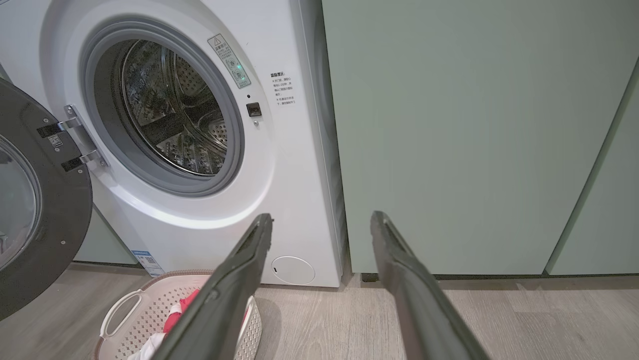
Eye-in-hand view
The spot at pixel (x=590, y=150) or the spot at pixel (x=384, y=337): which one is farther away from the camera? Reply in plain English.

The spot at pixel (x=384, y=337), it's more distant.

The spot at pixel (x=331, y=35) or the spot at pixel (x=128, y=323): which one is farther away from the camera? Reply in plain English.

The spot at pixel (x=128, y=323), it's more distant.

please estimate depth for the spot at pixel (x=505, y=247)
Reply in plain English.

I'd say 481 millimeters.

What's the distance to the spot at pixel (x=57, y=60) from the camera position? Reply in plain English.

Estimated at 415 millimeters.

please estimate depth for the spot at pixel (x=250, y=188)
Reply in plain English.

Maybe 510 millimeters.

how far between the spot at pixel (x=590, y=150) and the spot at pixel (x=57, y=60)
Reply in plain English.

approx 919 millimeters

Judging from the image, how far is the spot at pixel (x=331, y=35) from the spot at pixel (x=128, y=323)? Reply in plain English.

They're about 683 millimeters apart.

